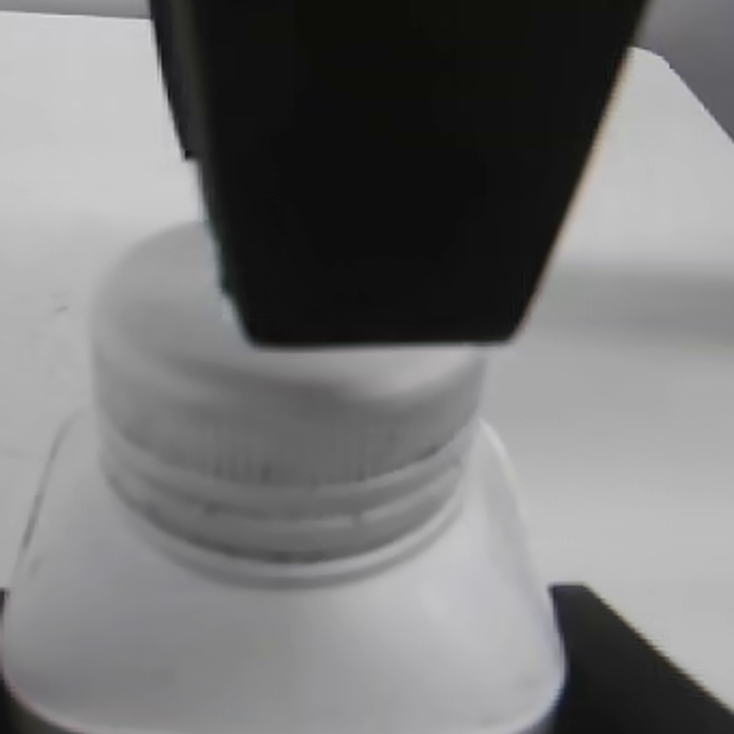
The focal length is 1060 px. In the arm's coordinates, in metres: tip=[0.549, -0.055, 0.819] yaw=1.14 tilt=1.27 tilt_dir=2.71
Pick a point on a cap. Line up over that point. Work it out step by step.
Cap: pixel (278, 416)
Spot straight below the gripper: (280, 669)
Offset right in the image ≈ -0.001 m
Offset up in the image ≈ -0.007 m, ignoring height (the point only appears above the landing spot because of the viewpoint)
Image right, in the arm's axes = (cos(yaw), sin(yaw)) = (cos(1.14), sin(1.14)) = (0.418, 0.909)
Image up, in the arm's axes = (-sin(yaw), cos(yaw)) = (-0.909, 0.418)
Move = offset right × image right + offset up × image up = -0.001 × (0.418, 0.909) + (-0.007) × (-0.909, 0.418) = (0.006, -0.004) m
Target = tip + move = (0.549, -0.055) + (0.006, -0.004) = (0.555, -0.059) m
Length of the move = √(0.006² + (-0.004)²) = 0.007 m
Lined up already (within 0.02 m)? 0.007 < 0.02, so yes
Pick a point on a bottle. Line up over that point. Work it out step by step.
Bottle: pixel (278, 694)
Spot straight below the gripper: (280, 669)
Offset right in the image ≈ -0.001 m
Offset up in the image ≈ -0.017 m
Image right, in the arm's axes = (cos(yaw), sin(yaw)) = (cos(1.14), sin(1.14)) = (0.418, 0.909)
Image up, in the arm's axes = (-sin(yaw), cos(yaw)) = (-0.909, 0.418)
Move = offset right × image right + offset up × image up = -0.001 × (0.418, 0.909) + (-0.017) × (-0.909, 0.418) = (0.015, -0.008) m
Target = tip + move = (0.549, -0.055) + (0.015, -0.008) = (0.564, -0.063) m
Length of the move = √(0.015² + (-0.008)²) = 0.017 m
Lined up already (within 0.02 m)? 0.017 < 0.02, so yes
